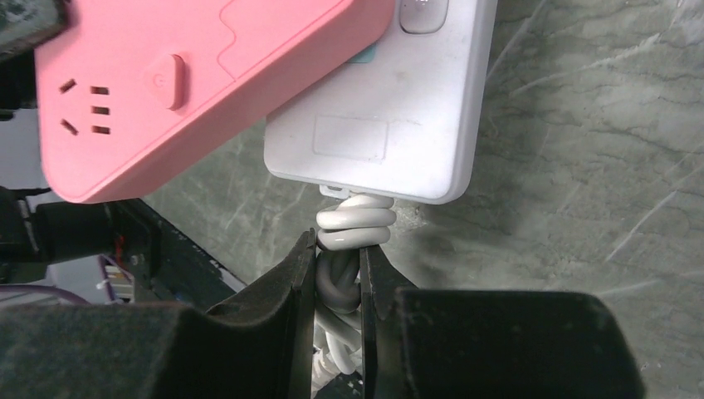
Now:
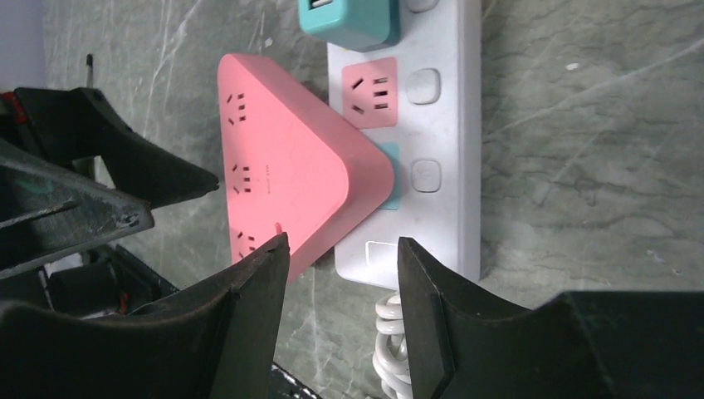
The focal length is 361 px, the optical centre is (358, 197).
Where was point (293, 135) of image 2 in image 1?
out of view
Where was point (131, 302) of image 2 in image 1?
[128, 246]
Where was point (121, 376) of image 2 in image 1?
on the gripper
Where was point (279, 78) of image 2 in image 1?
out of view
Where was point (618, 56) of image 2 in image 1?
out of view
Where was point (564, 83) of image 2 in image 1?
out of view
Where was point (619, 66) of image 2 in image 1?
out of view
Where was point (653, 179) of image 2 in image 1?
out of view
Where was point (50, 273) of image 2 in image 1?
[34, 205]
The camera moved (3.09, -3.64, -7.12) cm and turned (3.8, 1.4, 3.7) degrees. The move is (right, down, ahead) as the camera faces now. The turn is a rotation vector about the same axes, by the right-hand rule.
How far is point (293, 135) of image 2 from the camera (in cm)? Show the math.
Match in image 1: out of view, so can't triangulate
Depth: about 17.9 cm
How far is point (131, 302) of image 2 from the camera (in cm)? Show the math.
Match in image 1: (128, 246)
Lens distortion: small
Corrected for the turn = (128, 246) rotated by (-3.8, -1.4, -3.7) degrees = (117, 287)
Shift in y = 287 - 302 = -15 px
Pixels from centre = 287 - 197 = 90 px
Depth = (focal length * move down - pixels from centre * move ahead) / shift = (361 * (-3.64) - 90 * (-7.12)) / (-15) = (-1314.04 - (-640.8)) / (-15) = -673.24 / (-15) = 44.9 cm
